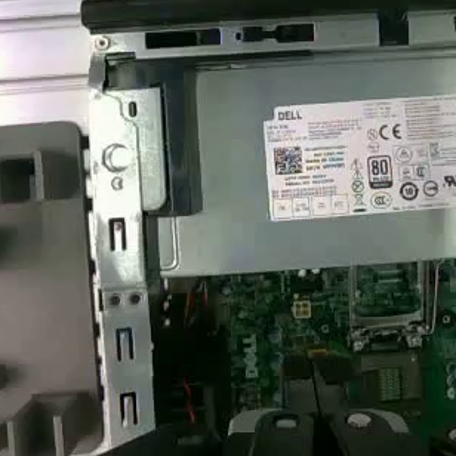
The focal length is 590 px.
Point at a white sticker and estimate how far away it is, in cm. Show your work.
Pixel: (369, 157)
Endpoints: (364, 101), (373, 212)
Apparent size = sqrt((373 - 364)^2 + (212 - 101)^2) = 111 px
Actual size ≈ 4.2 cm
Depth = focal length * actual size / apparent size = 590 * 4.2 / 111 = 22.3 cm
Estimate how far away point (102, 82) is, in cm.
20.7
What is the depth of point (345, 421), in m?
0.116
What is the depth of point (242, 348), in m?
0.355
